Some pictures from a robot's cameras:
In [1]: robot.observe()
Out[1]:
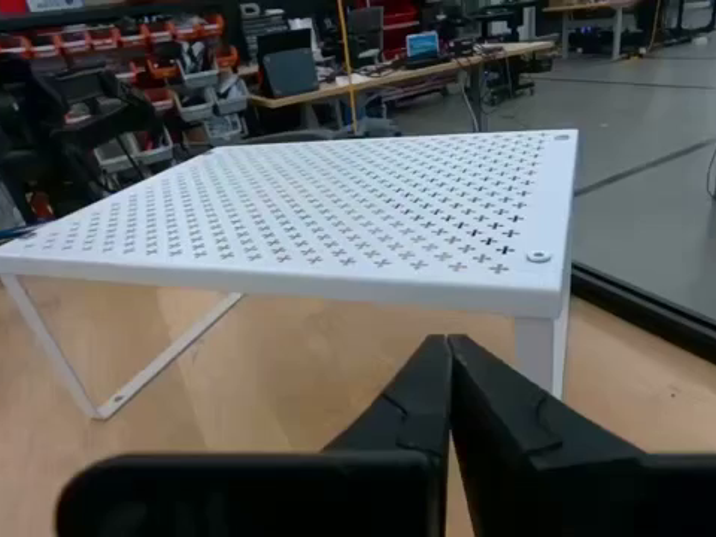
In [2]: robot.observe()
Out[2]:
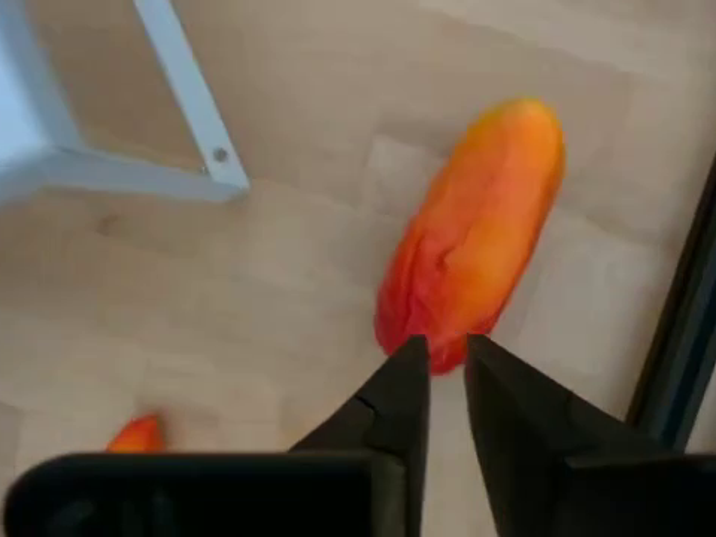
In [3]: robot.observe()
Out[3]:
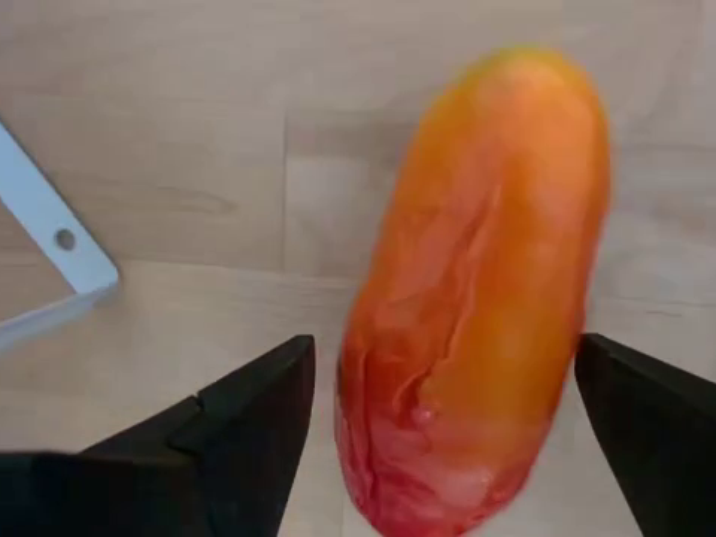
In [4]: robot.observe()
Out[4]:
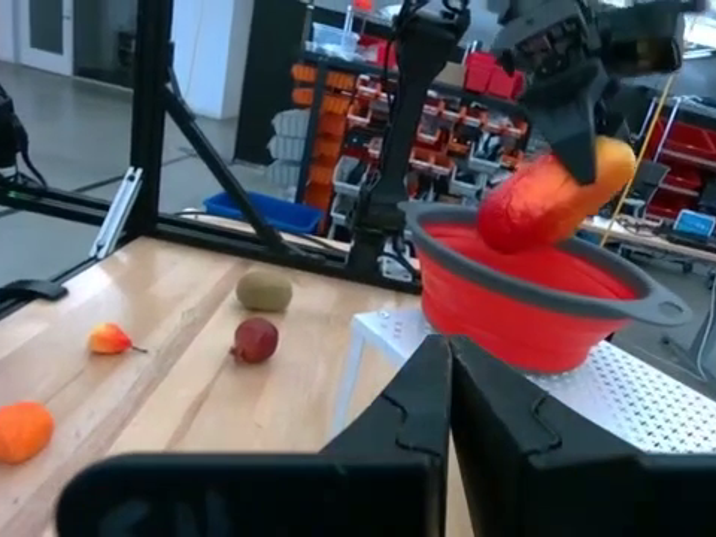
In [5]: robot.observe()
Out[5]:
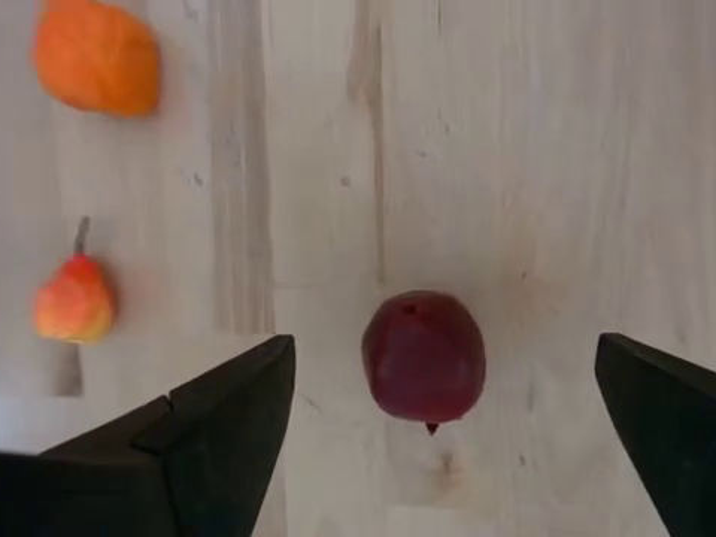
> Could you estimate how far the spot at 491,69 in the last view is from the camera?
Approximately 18cm.
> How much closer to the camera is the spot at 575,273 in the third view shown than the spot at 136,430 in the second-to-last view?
32cm.
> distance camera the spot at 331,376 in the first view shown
Approximately 36cm.
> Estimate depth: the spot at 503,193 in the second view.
Approximately 17cm.
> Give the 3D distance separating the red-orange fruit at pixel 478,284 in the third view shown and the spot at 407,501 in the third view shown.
Approximately 5cm.
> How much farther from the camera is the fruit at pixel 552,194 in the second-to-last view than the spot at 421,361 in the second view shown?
24cm.
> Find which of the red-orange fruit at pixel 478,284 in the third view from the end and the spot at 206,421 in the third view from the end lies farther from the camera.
The red-orange fruit at pixel 478,284 in the third view from the end.
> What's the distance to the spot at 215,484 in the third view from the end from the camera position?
Approximately 6cm.
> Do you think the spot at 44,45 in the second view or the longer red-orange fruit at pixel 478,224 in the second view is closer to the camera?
The longer red-orange fruit at pixel 478,224 in the second view.
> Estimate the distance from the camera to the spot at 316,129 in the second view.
Approximately 23cm.
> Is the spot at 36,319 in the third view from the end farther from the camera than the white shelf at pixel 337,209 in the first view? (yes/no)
No.
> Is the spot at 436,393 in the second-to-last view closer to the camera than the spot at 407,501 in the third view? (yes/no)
Yes.
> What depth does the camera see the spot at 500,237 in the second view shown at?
Approximately 17cm.
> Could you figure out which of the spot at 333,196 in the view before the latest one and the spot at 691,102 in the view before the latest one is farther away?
The spot at 691,102 in the view before the latest one.
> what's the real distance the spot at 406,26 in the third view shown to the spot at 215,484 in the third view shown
Approximately 12cm.
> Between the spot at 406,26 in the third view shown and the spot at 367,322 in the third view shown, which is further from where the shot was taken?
The spot at 406,26 in the third view shown.
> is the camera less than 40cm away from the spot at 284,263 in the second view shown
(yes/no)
Yes.
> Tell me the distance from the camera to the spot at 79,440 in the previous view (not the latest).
Approximately 39cm.
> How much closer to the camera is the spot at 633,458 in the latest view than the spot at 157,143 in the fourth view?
65cm.
